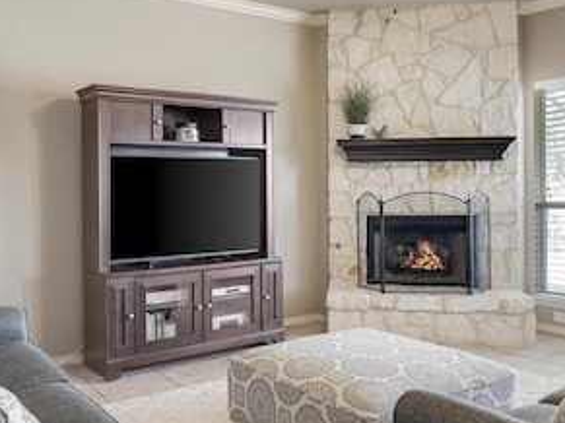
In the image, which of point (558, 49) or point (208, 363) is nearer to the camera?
point (208, 363)

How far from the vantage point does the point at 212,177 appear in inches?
173

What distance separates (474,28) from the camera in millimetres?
4981

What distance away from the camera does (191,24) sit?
15.1 ft

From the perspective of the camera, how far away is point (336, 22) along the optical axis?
511 cm

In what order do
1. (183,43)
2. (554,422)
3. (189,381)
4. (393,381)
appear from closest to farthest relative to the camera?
1. (554,422)
2. (393,381)
3. (189,381)
4. (183,43)

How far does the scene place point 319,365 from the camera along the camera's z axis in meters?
2.57

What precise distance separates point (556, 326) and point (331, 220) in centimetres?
203

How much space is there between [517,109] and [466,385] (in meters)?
3.19

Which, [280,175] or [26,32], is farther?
[280,175]

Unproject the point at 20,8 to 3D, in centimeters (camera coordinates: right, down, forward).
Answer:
(-177, -137, 378)

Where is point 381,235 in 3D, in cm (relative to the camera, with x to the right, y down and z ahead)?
(79, 19, 489)

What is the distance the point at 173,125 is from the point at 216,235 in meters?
0.89

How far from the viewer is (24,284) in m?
3.87

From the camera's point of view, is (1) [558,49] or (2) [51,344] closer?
(2) [51,344]

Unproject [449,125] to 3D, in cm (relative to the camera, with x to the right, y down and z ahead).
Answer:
(140, -74, 506)

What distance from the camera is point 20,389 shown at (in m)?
2.16

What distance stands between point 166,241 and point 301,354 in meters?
1.76

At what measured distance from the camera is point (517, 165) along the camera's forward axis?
501 cm

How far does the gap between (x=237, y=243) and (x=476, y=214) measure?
2.04 metres

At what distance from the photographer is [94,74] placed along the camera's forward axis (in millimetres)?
4122

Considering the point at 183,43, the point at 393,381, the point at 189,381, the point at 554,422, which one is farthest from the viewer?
the point at 183,43

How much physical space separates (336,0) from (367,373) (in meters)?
3.43
